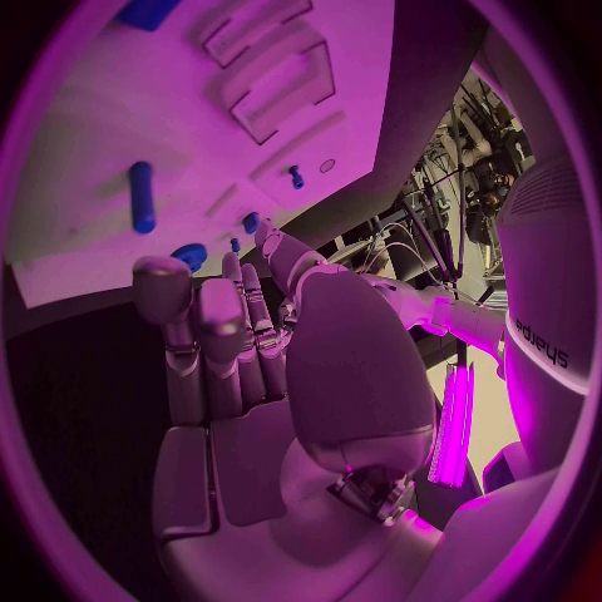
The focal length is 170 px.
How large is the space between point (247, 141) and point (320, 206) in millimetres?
231

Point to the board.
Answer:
[75, 240]

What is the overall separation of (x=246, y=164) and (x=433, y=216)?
33.67 inches

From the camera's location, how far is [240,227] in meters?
0.24

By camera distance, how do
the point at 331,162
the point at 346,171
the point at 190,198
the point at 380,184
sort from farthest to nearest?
1. the point at 380,184
2. the point at 346,171
3. the point at 331,162
4. the point at 190,198

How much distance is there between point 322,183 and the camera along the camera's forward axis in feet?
0.77

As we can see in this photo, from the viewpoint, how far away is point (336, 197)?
320mm

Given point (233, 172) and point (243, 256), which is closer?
point (233, 172)

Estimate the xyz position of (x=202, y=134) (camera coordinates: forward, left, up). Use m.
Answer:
(0.089, 0.069, 0.097)

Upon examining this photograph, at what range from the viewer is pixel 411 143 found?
210mm

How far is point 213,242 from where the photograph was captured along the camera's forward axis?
24.5 centimetres

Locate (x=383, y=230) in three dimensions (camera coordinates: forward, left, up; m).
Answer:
(1.227, -0.709, 0.460)

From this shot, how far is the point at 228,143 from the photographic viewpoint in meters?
0.11

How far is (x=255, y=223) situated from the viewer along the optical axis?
0.21 meters

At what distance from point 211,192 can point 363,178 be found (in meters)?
0.28

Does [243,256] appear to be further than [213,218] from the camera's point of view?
Yes

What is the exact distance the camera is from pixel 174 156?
90 millimetres

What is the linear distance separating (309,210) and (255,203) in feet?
0.48
